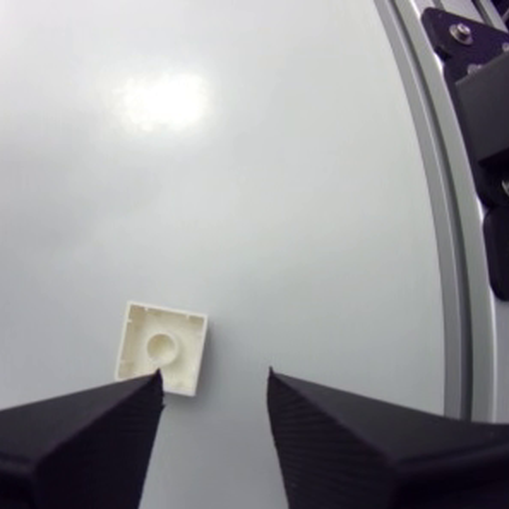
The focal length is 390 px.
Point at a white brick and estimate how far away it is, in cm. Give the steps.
Pixel: (161, 348)
Edge pixels: (121, 342), (202, 357)
Span in pixels = √((202 - 121)² + (357 - 342)²) = 82 px
Real span ≈ 3.5 cm
Distance from the camera = focal length × real span / span in pixels = 390 × 3.5 / 82 = 16.6 cm
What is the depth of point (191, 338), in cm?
16.2
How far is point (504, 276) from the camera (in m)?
0.125
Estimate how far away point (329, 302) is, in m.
0.168
